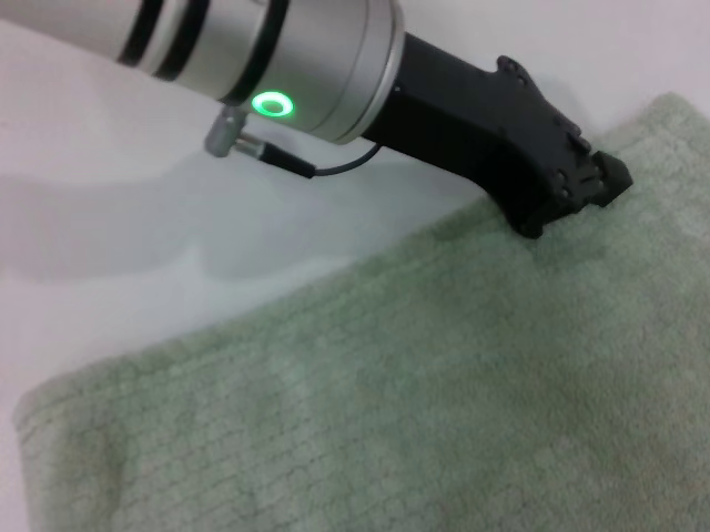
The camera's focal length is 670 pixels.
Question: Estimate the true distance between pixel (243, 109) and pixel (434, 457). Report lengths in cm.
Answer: Best guess: 15.7 cm.

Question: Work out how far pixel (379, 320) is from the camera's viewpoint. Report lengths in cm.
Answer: It's 31.0 cm away.

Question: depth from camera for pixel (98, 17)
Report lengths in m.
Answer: 0.197 m, roughly.

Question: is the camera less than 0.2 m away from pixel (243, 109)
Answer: Nope

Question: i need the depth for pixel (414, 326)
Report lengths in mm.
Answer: It's 306 mm away.

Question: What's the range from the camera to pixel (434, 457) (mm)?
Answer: I'd estimate 277 mm.

